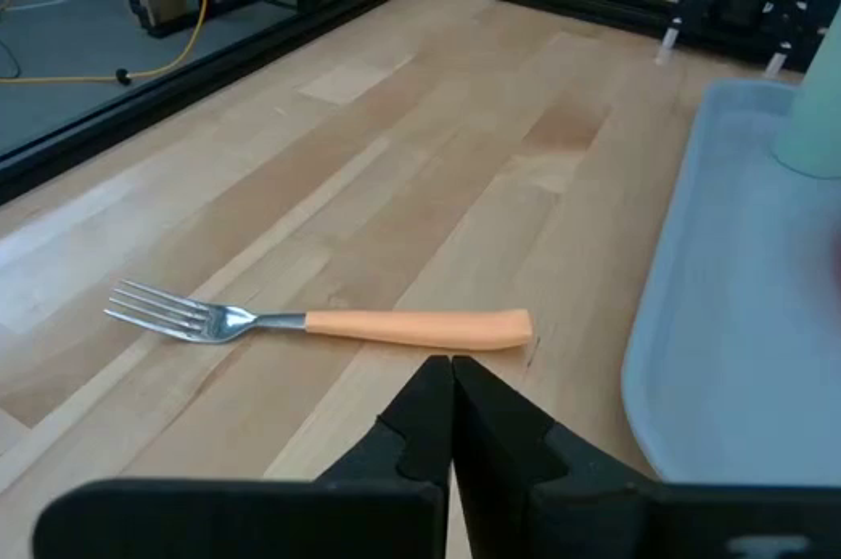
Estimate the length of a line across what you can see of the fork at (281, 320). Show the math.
Physical size ≈ 19.8 cm
Edges: (120, 308), (530, 339)
Apparent size = sqrt((530 - 120)^2 + (339 - 308)^2) = 411 px
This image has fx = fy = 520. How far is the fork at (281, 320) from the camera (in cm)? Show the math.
Depth = focal length * physical size / apparent size = 520 * 19.8 / 411 = 25.1 cm
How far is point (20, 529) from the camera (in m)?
0.177
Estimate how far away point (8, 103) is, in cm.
184.7
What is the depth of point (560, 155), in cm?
39.0
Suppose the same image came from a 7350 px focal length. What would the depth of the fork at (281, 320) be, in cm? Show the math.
Depth = focal length * physical size / apparent size = 7350 * 19.8 / 411 = 354.1 cm
